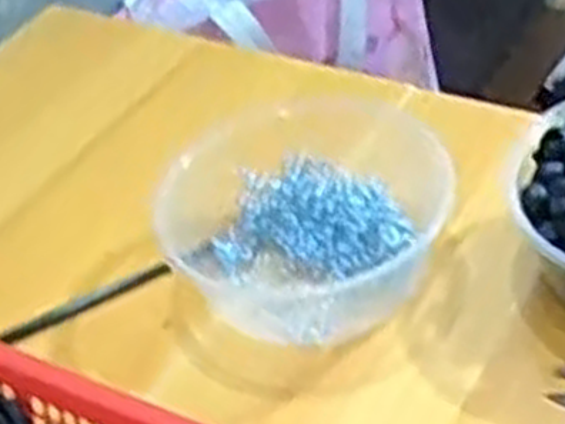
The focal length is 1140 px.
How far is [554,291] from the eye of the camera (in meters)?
0.531

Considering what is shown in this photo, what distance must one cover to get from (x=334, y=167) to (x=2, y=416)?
0.736 ft

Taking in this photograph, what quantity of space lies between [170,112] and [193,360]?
0.234 metres

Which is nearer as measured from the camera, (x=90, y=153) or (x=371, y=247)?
(x=371, y=247)

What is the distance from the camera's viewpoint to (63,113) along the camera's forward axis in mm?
765

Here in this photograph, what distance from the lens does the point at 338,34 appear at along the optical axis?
0.857m

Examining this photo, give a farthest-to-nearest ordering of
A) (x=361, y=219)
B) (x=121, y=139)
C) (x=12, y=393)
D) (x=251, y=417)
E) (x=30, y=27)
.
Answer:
1. (x=30, y=27)
2. (x=121, y=139)
3. (x=361, y=219)
4. (x=251, y=417)
5. (x=12, y=393)

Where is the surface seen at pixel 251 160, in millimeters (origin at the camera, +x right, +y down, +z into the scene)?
(-16, -28, 616)

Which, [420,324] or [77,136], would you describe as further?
[77,136]

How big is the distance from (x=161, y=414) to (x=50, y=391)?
0.175ft

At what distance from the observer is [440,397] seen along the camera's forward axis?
505 mm

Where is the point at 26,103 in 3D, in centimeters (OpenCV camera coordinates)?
(-17.0, -7.2, 77.4)

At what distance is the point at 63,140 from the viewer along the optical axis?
75.5 cm

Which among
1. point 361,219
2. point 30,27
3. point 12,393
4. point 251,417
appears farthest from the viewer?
point 30,27

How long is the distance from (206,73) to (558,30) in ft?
3.183

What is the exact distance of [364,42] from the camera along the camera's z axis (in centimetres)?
87.4

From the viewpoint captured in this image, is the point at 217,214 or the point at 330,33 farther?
the point at 330,33

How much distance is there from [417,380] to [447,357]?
0.085 feet

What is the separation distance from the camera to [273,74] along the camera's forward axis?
72.2cm

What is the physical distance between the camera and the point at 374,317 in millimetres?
549

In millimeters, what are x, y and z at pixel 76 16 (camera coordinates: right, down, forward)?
(-145, -138, 817)

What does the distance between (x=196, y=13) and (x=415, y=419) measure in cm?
43.0

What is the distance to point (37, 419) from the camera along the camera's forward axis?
1.515 feet
